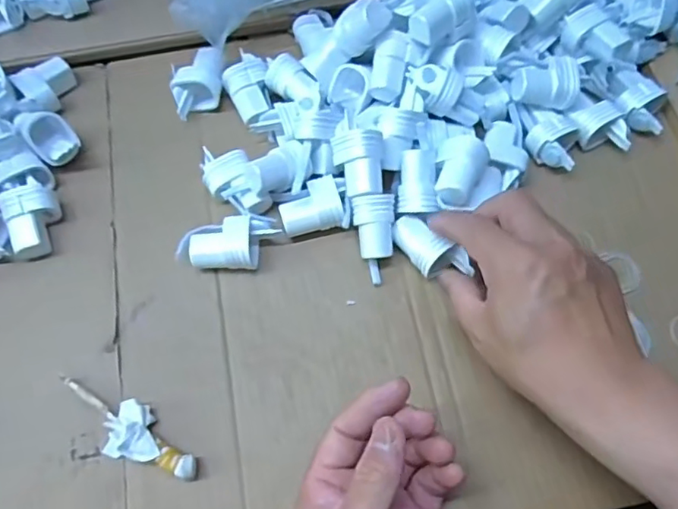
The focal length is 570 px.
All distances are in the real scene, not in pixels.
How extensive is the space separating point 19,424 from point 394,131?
12.30 inches

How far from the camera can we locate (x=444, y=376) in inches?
14.91

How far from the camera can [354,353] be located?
38.5 cm

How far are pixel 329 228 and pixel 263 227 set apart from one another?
0.05 m

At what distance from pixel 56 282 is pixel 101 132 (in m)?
0.13

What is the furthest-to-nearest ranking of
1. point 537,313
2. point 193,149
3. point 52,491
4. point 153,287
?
point 193,149 > point 153,287 > point 52,491 > point 537,313

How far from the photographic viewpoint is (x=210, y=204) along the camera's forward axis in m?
0.43

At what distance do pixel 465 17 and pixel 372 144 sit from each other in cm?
11.7

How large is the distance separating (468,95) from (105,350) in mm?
310

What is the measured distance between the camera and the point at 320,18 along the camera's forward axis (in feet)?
1.60

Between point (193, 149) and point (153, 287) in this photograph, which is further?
point (193, 149)

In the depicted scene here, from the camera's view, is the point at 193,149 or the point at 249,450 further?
the point at 193,149

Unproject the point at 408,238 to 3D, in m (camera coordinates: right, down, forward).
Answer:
(0.049, -0.010, 0.404)

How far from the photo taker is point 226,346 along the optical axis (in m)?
0.39

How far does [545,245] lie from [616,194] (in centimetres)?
15.4

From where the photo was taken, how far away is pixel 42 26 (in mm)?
482

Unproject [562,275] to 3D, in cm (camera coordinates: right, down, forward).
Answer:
(12.3, 1.2, 31.3)

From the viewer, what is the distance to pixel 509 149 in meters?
0.43

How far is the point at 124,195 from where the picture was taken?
435mm

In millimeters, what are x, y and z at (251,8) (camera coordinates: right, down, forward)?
(-65, -183, 442)

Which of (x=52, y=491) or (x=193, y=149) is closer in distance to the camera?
(x=52, y=491)

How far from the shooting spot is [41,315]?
15.30 inches

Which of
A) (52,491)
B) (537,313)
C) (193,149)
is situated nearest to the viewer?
(537,313)
